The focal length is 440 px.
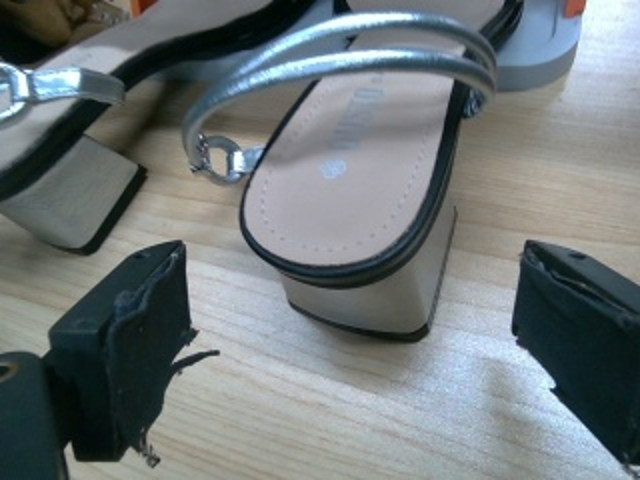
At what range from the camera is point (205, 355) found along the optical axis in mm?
154

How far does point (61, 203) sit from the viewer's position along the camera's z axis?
176 mm

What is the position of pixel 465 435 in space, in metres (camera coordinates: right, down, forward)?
(0.041, 0.055, 0.123)

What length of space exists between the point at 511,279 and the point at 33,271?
7.92 inches

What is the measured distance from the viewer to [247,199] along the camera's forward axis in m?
0.12

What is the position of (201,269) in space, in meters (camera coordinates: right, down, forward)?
(-0.048, 0.012, 0.174)

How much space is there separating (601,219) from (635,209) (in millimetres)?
11

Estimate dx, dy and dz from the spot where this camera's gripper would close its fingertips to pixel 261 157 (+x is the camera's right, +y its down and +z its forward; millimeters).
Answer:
(-25, -31, 17)

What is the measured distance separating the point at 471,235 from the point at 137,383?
0.12 metres

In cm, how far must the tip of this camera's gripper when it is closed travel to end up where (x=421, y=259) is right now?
2.2

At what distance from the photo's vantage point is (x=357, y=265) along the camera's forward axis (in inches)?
3.95

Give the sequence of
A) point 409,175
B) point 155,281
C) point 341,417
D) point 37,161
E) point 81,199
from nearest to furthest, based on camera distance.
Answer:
point 155,281 → point 409,175 → point 341,417 → point 37,161 → point 81,199

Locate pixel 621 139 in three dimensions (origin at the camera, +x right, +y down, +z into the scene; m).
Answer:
(0.110, -0.037, 0.159)

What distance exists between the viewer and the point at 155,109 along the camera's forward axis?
0.773 ft

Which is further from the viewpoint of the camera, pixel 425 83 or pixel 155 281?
pixel 425 83

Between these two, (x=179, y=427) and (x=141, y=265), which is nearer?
(x=141, y=265)

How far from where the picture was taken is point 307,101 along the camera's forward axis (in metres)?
0.14

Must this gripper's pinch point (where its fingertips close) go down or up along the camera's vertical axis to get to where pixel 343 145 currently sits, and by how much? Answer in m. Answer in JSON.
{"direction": "up", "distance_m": 0.033}

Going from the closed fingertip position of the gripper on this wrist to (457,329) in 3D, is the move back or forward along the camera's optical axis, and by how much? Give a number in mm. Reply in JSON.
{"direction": "forward", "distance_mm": 26}

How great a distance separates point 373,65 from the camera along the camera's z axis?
10.3 cm

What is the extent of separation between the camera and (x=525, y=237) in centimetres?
14.9

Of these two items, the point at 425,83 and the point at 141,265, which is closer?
the point at 141,265

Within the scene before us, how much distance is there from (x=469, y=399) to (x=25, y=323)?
7.00 inches

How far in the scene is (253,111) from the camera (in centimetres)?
21.6

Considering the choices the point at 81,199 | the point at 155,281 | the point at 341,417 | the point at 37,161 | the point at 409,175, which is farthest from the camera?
the point at 81,199

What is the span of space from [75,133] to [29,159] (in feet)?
0.07

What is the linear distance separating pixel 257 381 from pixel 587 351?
101 millimetres
